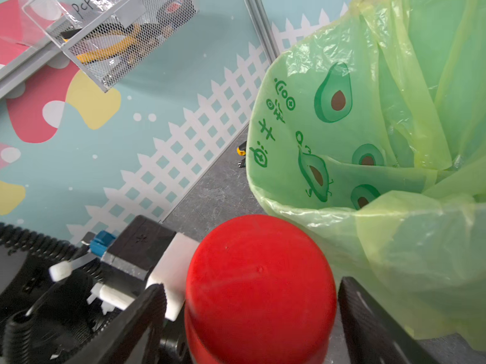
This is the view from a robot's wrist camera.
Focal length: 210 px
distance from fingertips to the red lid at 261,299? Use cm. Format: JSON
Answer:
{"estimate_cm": 1.7}
